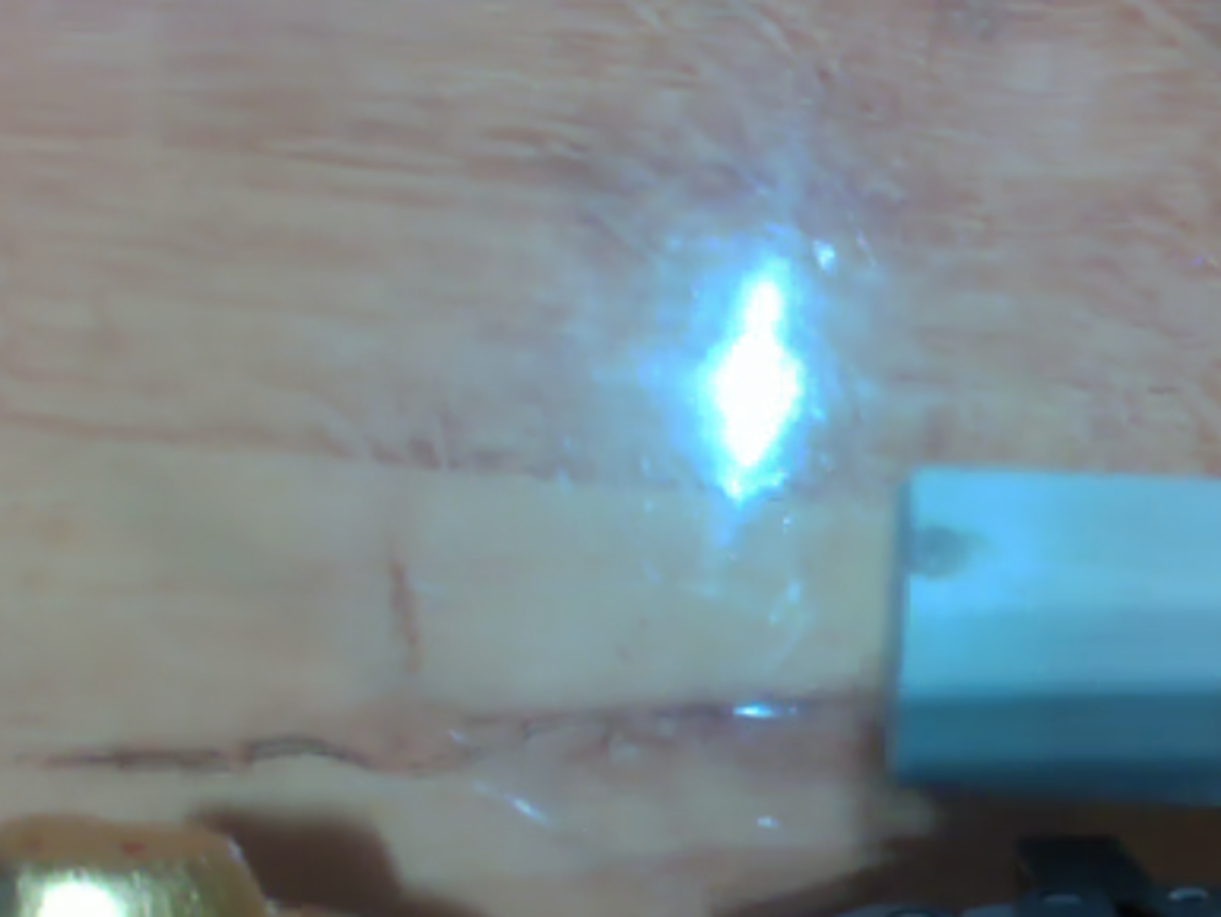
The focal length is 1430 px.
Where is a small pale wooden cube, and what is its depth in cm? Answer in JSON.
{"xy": [1073, 569], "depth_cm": 25.8}
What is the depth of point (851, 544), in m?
0.258
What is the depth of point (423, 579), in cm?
25.8
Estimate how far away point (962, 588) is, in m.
0.258
